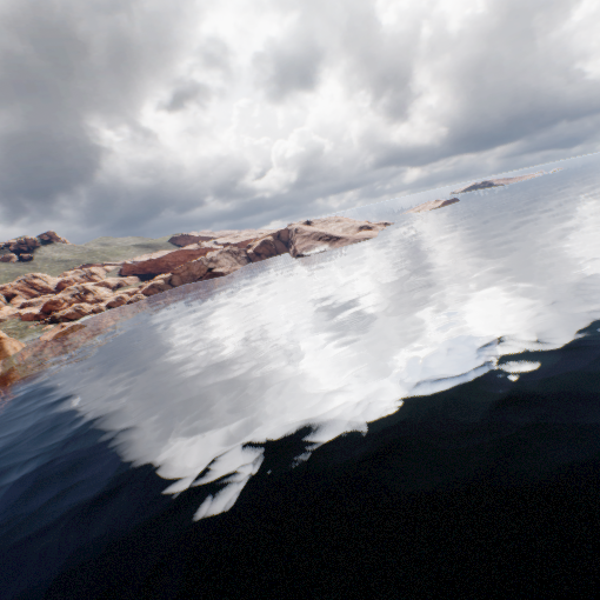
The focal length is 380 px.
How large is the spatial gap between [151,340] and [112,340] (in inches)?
522

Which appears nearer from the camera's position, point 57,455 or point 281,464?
point 281,464

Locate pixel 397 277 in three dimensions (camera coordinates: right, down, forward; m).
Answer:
(17.88, -4.15, 68.18)

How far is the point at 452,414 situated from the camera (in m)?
25.3

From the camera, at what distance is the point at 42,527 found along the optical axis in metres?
25.7

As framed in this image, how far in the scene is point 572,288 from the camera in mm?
41386

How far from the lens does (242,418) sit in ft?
107

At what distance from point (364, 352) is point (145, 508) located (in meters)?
23.9

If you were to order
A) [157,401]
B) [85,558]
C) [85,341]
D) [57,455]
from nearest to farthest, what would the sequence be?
[85,558]
[57,455]
[157,401]
[85,341]

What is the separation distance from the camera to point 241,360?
154 ft

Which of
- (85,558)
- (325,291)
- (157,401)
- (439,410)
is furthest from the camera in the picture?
(325,291)

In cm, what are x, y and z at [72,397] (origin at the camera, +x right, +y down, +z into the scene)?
(-2915, 1257, 5003)

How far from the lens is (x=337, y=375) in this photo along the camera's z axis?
3581 cm

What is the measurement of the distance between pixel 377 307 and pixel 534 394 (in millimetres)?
29563

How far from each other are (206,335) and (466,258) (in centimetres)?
4868

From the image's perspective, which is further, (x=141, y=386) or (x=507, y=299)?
(x=141, y=386)

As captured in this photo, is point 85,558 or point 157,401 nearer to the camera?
point 85,558

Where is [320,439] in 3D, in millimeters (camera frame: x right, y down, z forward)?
(1518, 10069, 26703)

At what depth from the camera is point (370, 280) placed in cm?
7091

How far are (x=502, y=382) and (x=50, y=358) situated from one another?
263 feet

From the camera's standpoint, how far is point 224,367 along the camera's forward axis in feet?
151

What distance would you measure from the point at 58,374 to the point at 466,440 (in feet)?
207

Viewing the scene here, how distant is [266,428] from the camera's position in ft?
98.3
